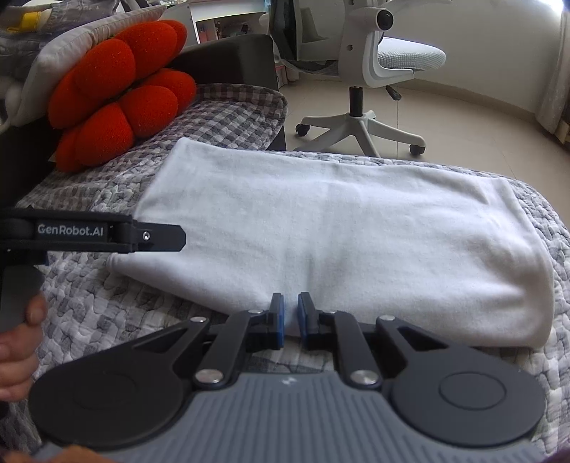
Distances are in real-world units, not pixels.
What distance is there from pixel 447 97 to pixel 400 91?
0.381 metres

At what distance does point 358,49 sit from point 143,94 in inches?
18.72

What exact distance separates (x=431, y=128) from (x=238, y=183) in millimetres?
1320

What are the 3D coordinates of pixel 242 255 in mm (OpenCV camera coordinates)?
(-32, 14, 192)

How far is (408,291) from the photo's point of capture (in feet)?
0.497

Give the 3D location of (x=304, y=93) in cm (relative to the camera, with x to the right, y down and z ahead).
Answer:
(11.8, -96.9, 161.4)

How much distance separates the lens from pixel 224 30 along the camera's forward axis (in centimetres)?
132.6

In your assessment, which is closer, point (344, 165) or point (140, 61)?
point (344, 165)

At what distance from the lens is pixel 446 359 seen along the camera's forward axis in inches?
2.17

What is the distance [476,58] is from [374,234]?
2071 millimetres

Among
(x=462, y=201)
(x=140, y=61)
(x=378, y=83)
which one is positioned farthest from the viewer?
(x=378, y=83)

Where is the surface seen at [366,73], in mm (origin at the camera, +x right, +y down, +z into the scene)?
(186, -383, 517)

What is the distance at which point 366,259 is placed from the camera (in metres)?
0.176

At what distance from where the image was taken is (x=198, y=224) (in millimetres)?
216

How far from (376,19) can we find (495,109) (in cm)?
180.0

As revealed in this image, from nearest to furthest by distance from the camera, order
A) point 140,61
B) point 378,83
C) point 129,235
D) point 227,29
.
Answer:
point 129,235
point 140,61
point 378,83
point 227,29

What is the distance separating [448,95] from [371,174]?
196.8 centimetres

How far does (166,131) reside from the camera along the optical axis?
463 mm

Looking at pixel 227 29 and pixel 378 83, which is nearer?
pixel 378 83

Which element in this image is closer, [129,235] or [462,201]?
[129,235]

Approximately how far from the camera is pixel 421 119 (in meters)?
1.239

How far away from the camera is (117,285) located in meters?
0.198

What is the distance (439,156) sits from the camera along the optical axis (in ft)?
3.192
